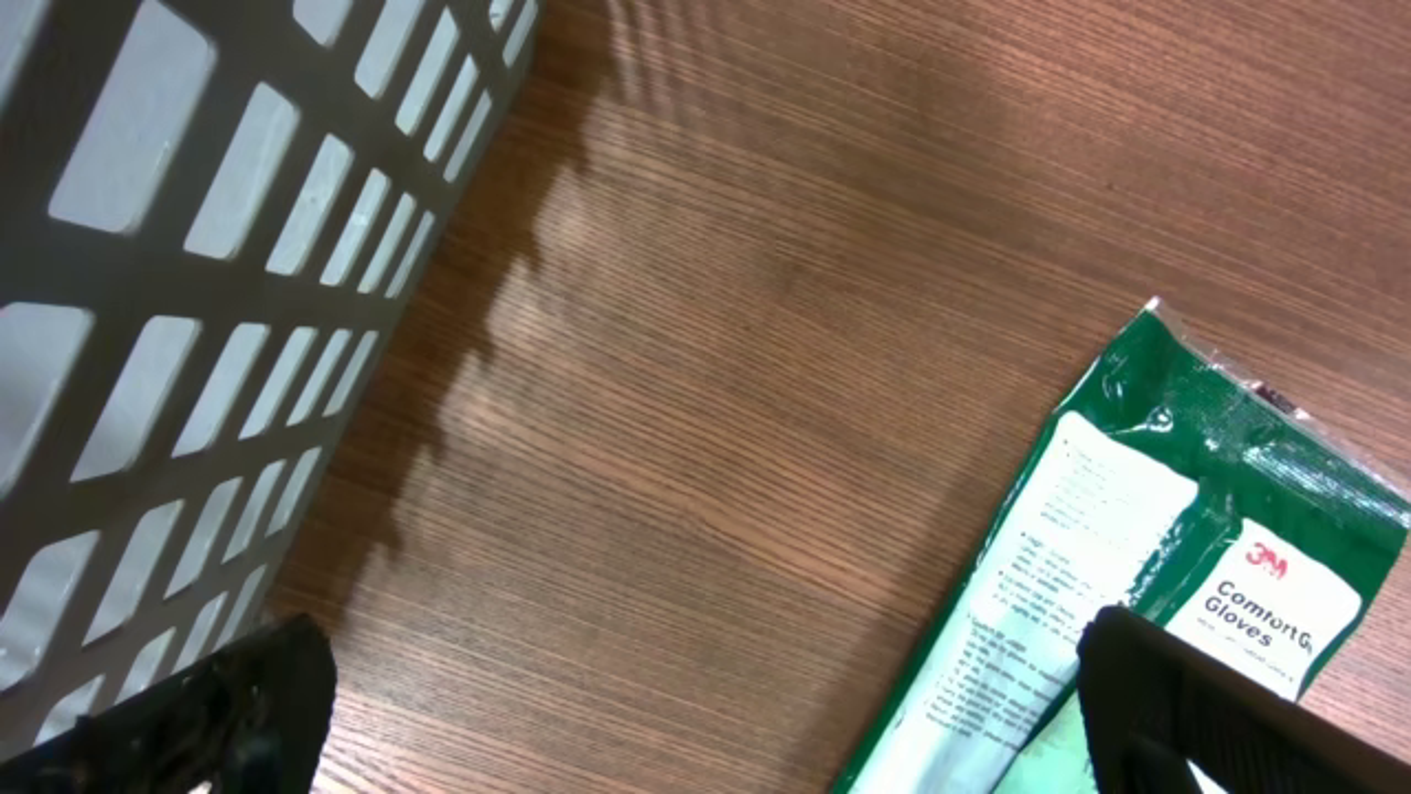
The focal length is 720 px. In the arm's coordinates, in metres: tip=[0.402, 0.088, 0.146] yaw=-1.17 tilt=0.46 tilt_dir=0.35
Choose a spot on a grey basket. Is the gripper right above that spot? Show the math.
Grey basket: pixel (243, 140)
Spot straight below the gripper: (692, 496)
Error right in the image ≈ -0.067 m
Error up in the image ≈ 0.070 m
Image right, in the arm's axes = (cos(yaw), sin(yaw)) = (cos(-1.17), sin(-1.17)) = (0.390, -0.921)
Image up, in the arm's axes = (-sin(yaw), cos(yaw)) = (0.921, 0.390)
Move = error right * image right + error up * image up = -0.067 * (0.390, -0.921) + 0.070 * (0.921, 0.390) = (0.038, 0.089) m
Goal = tip + move = (0.402, 0.088) + (0.038, 0.089) = (0.440, 0.177) m
Length of the move = sqrt(0.038^2 + 0.089^2) = 0.097 m
Lined up (within 0.02 m)? 0.097 >= 0.02, so no
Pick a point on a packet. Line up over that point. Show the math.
Packet: pixel (1193, 510)
Spot straight below the gripper: (692, 496)
Error right in the image ≈ 0.171 m
Error up in the image ≈ -0.002 m
Image right, in the arm's axes = (cos(yaw), sin(yaw)) = (cos(-1.17), sin(-1.17)) = (0.390, -0.921)
Image up, in the arm's axes = (-sin(yaw), cos(yaw)) = (0.921, 0.390)
Move = error right * image right + error up * image up = 0.171 * (0.390, -0.921) + (-0.002) * (0.921, 0.390) = (0.065, -0.158) m
Goal = tip + move = (0.402, 0.088) + (0.065, -0.158) = (0.467, -0.070) m
Length of the move = sqrt(0.065^2 + (-0.158)^2) = 0.171 m
Already lined up (within 0.02 m)? 0.171 >= 0.02, so no
